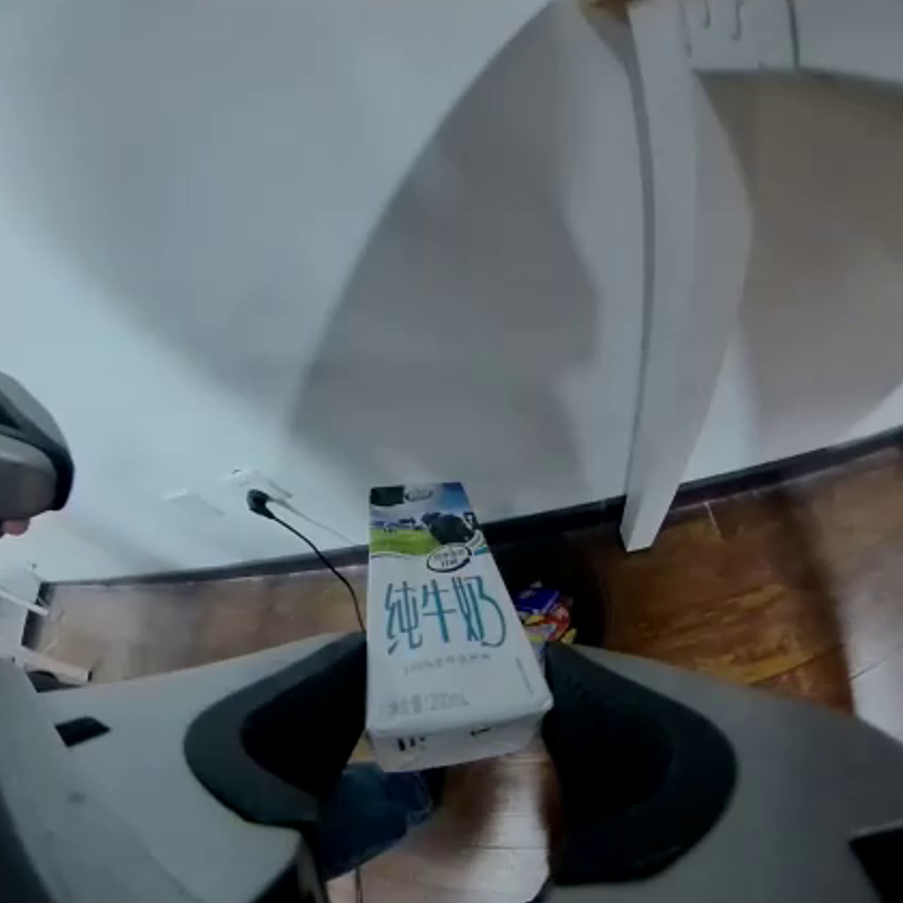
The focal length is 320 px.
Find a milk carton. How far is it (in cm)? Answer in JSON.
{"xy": [457, 687], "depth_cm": 8.1}
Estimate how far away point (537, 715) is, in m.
0.077
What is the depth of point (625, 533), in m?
0.579
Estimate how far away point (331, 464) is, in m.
0.450
